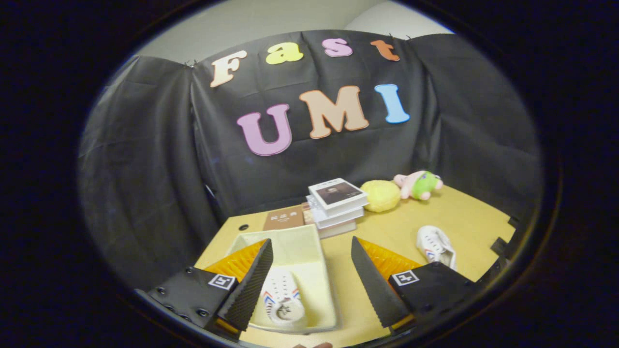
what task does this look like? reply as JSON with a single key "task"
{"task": "putting white shoes into a bin"}
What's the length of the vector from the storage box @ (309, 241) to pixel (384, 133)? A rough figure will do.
93 cm.
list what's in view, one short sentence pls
There are two white shoes, a pale bin, a stack of white boxes or books, a brown box, a yellow plush, a pink and green plush, colourful letters on a black curtain, and a tabletop.
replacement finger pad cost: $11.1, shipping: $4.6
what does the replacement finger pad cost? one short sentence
The replacement finger pad costs $11.1.
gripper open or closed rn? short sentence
The gripper is open.
